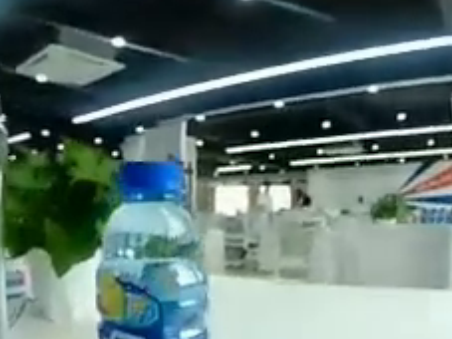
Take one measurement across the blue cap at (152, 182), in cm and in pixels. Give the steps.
True size ~ 3.8 cm
Opposite edges: (120, 182), (184, 182)
Size in pixels = 184 - 120 = 64 px
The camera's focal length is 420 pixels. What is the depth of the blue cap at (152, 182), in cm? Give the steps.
Depth = focal length * true size / size in pixels = 420 * 3.8 / 64 = 24.9 cm
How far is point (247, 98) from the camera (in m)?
4.864
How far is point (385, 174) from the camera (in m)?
4.658
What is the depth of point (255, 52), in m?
4.158
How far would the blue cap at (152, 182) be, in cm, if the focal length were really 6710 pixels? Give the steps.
Depth = focal length * true size / size in pixels = 6710 * 3.8 / 64 = 398.4 cm
